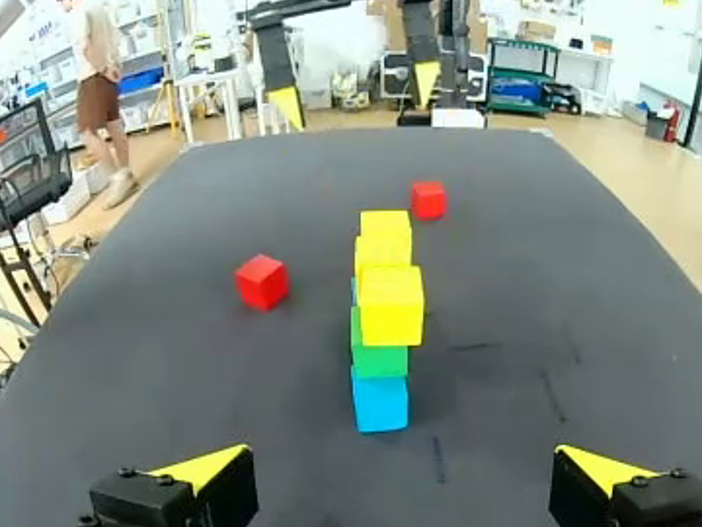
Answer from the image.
- Distance (the spot at (400, 303), the spot at (476, 94)) (metres): 3.81
- the spot at (233, 170) vs the spot at (654, 30) nearer camera: spot at (233, 170)
- distance from the spot at (375, 16) to the spot at (233, 170) (metres): 3.76
- farther of the spot at (400, 303) and the spot at (671, 127): spot at (671, 127)
- measured depth of the spot at (375, 16) (metres): 3.56
- range the spot at (330, 118) to the spot at (654, 30) (metres): 3.88
